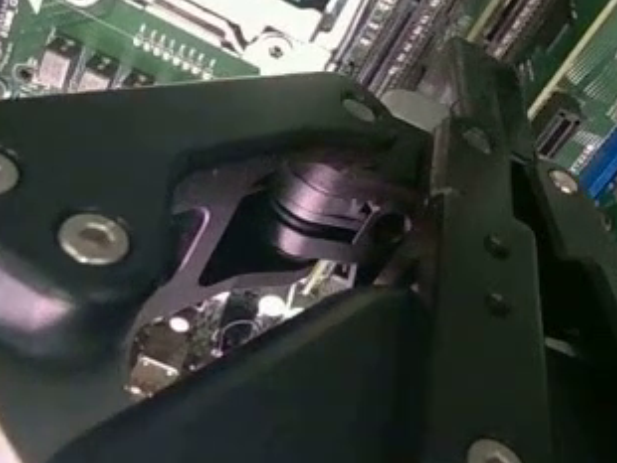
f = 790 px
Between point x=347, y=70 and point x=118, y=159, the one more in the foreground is point x=118, y=159.
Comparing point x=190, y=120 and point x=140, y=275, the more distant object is point x=190, y=120.
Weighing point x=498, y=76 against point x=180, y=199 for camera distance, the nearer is point x=180, y=199.
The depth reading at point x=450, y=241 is four inches.
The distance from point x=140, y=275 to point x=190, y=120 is one inch.
